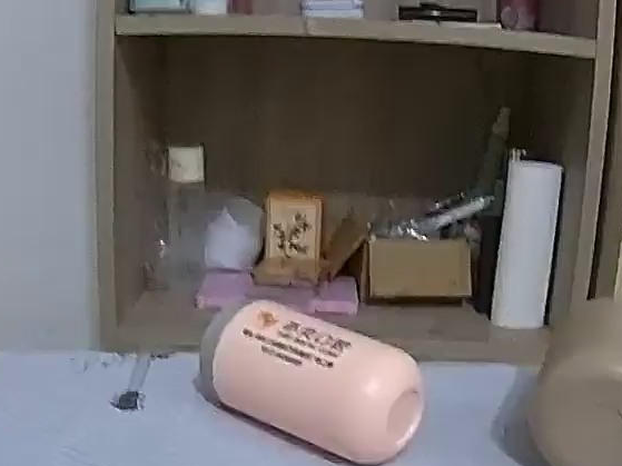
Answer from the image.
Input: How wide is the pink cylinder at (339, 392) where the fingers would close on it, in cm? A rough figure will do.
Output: Around 6 cm across.
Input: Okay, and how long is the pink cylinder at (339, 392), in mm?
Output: Best guess, 125 mm.
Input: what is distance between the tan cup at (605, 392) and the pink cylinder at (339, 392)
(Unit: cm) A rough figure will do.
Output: Close to 13 cm.
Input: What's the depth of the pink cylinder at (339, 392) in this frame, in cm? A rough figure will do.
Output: Estimated at 40 cm.
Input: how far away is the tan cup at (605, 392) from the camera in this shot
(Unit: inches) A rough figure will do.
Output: Maybe 15 in.
